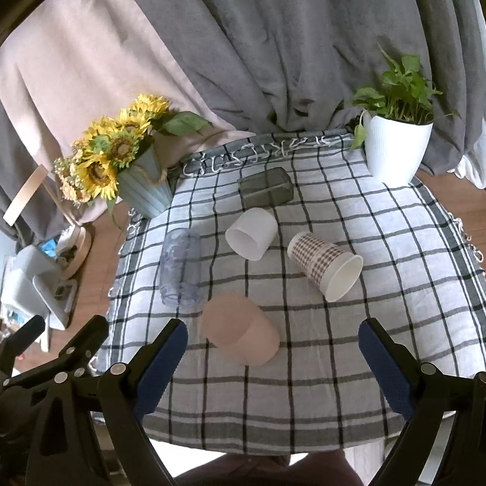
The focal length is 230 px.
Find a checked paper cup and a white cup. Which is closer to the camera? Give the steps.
Checked paper cup: pixel (332, 268), depth: about 27.0 cm
White cup: pixel (253, 231), depth: about 33.1 cm
Compare the depths: 27.0 < 33.1
Answer: checked paper cup
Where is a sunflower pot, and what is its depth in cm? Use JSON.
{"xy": [143, 186], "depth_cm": 41.7}
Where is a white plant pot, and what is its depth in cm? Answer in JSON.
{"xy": [394, 145], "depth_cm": 33.2}
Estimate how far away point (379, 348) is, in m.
0.086
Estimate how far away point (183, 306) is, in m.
0.346
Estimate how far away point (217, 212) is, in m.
0.459
